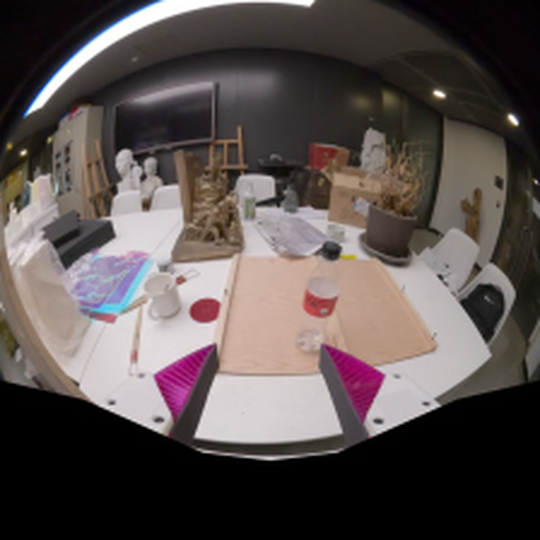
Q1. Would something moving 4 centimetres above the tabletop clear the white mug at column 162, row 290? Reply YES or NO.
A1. NO

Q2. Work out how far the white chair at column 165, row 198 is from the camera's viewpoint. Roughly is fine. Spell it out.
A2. One hundred fifty-three centimetres

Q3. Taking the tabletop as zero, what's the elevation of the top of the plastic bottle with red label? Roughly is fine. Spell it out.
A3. Twenty-four centimetres

